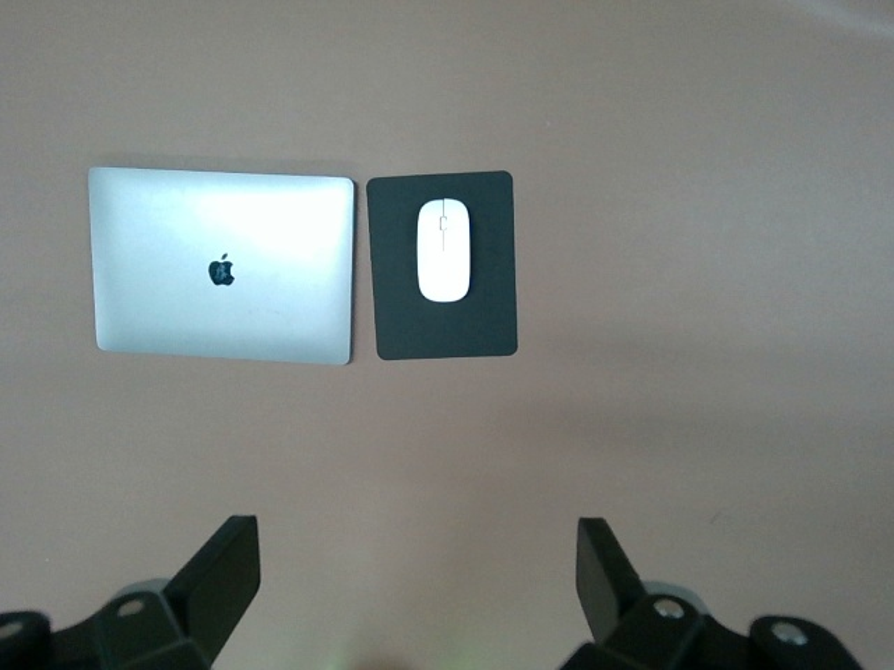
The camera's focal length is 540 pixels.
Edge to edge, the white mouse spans 5.9 cm.
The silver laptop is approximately 20.9 cm in width.
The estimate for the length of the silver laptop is 30.3 cm.
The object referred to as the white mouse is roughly 11.3 cm long.
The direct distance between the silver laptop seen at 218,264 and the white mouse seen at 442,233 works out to 25.8 cm.
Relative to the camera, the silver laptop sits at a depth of 61.7 cm.
